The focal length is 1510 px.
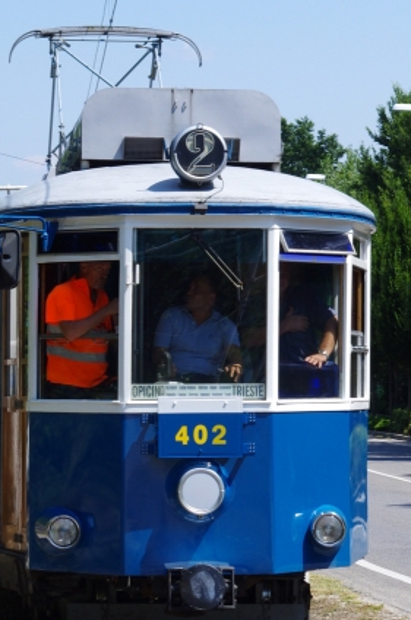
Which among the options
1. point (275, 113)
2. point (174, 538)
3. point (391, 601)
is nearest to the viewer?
point (174, 538)

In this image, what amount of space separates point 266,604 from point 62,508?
4.51 feet

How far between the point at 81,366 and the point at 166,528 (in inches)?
44.2

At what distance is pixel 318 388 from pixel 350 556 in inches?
40.9

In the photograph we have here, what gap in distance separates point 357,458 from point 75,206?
2.40 m

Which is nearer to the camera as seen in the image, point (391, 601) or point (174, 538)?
point (174, 538)

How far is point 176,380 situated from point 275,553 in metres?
1.17

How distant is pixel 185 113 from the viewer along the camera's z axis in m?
10.1

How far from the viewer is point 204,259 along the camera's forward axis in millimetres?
9005

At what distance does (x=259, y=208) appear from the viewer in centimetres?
902

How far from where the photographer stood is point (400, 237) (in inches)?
2281

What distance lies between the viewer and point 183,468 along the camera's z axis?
8.79 meters

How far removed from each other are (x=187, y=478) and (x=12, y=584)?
5.60 feet

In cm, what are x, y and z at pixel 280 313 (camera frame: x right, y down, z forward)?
(45, 2, 907)

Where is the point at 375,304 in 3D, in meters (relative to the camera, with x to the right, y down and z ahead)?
(6.49, -0.19, 58.30)

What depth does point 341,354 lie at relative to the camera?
31.2ft

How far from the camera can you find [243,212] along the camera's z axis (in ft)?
29.6

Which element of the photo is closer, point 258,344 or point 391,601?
point 258,344

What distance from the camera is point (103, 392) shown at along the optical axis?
29.4 ft

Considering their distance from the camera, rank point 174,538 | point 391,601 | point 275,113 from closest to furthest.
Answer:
point 174,538 < point 275,113 < point 391,601

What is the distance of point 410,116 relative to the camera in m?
67.0

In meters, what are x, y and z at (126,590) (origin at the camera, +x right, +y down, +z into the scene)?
(-0.47, 1.68, 9.02)

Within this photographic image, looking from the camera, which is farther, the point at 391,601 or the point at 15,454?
the point at 391,601
